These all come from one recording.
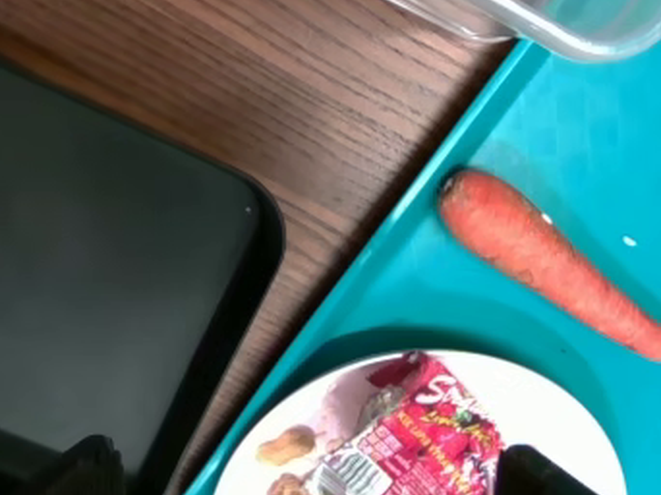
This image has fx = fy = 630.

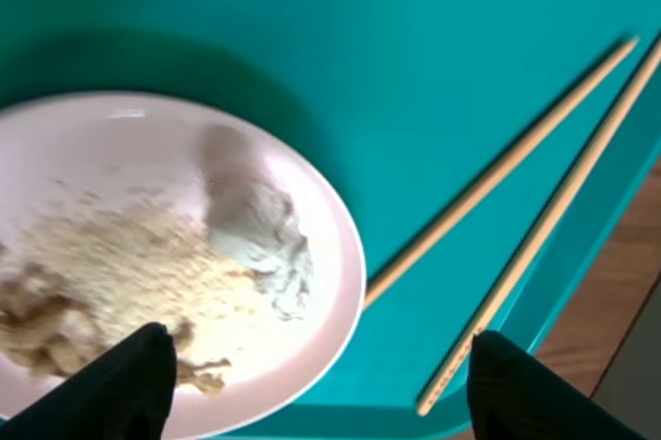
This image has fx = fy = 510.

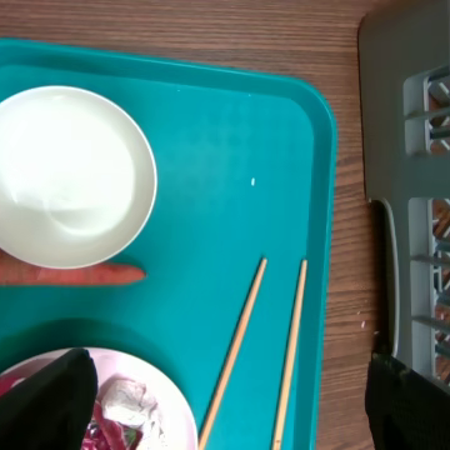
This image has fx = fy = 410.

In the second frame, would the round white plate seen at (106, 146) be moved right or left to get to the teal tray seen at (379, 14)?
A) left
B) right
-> B
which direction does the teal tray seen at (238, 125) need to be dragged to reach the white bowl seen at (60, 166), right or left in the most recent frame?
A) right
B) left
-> B
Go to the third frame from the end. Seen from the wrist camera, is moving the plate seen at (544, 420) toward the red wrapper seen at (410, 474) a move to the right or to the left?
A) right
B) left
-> B
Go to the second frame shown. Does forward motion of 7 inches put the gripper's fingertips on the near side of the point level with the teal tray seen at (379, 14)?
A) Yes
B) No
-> B
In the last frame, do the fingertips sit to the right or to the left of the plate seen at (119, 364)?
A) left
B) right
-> B
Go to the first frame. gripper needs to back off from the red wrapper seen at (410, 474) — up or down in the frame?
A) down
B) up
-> B
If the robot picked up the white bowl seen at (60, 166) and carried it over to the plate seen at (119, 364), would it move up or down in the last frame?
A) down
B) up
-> A
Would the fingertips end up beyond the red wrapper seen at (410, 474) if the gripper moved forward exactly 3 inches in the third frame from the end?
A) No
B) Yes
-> A
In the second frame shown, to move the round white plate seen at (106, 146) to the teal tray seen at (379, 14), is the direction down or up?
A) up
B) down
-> A
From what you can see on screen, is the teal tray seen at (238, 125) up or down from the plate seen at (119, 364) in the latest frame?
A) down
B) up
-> B
